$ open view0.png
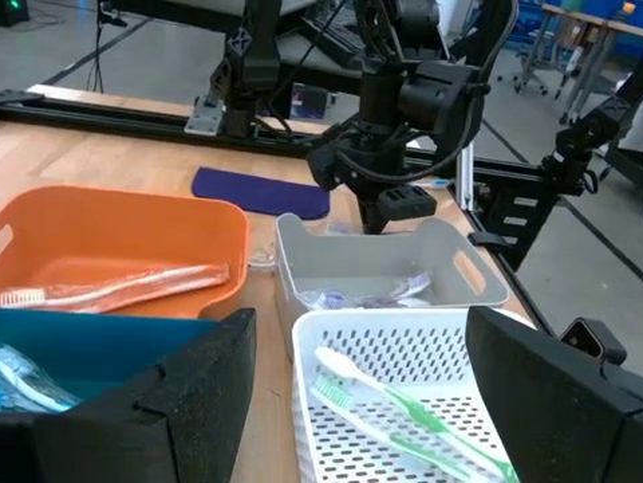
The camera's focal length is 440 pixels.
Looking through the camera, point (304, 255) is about 448 millimetres away.
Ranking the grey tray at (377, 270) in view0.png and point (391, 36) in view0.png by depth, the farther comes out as the grey tray at (377, 270) in view0.png.
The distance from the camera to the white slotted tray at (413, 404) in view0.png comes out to 302 millimetres.
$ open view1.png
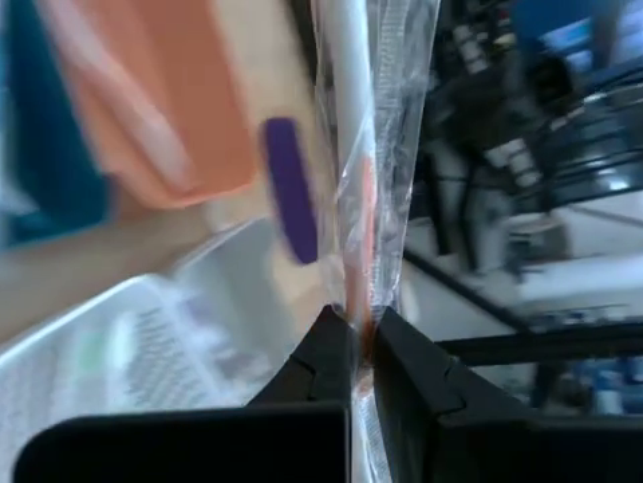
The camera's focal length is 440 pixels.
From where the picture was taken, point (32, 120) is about 264 millimetres away.
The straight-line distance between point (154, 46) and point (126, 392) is 283 millimetres.
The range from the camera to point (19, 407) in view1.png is 251 millimetres.
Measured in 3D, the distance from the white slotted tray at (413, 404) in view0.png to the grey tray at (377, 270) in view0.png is 200 millimetres.
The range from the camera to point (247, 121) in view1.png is 370 millimetres.
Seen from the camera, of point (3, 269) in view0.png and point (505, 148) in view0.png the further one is point (505, 148) in view0.png.
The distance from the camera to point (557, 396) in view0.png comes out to 71 millimetres.
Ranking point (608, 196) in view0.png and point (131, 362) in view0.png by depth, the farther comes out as point (608, 196) in view0.png.
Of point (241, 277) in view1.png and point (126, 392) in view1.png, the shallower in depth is point (126, 392) in view1.png.
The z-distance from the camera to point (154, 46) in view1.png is 372 millimetres.
